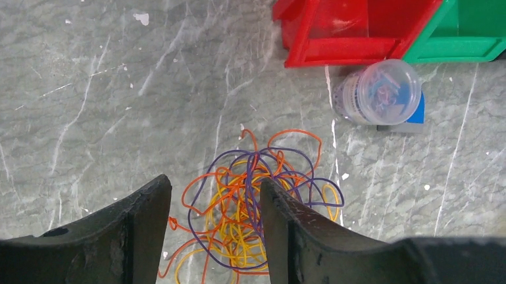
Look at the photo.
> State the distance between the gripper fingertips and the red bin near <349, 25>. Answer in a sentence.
From the fingertips, the distance to the red bin near <349, 25> comes to 250 mm.
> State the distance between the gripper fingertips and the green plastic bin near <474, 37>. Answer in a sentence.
From the fingertips, the distance to the green plastic bin near <474, 37> comes to 318 mm.
